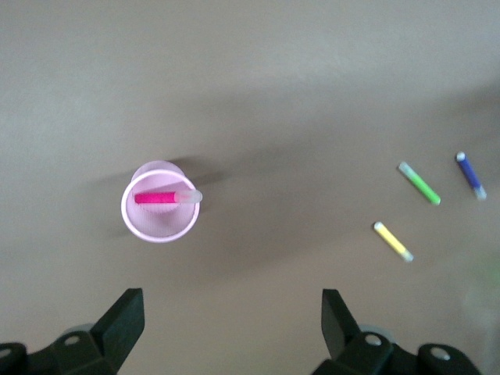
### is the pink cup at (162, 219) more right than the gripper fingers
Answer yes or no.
no

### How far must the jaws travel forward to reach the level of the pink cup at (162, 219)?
approx. 0.265 m

